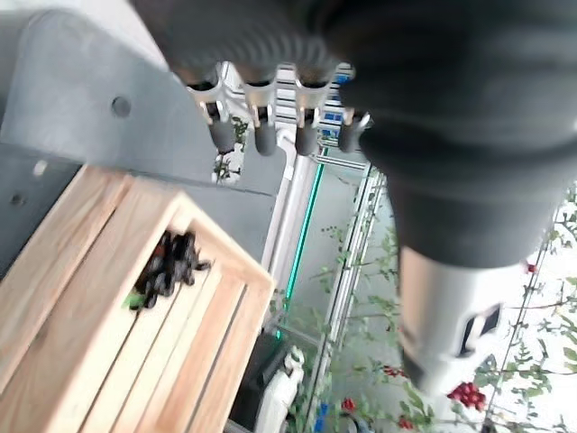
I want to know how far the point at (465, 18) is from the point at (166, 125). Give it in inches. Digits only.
15.6
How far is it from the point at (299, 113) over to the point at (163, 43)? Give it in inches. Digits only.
3.7
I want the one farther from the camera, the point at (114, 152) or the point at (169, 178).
point at (169, 178)
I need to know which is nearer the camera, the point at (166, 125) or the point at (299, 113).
point at (299, 113)
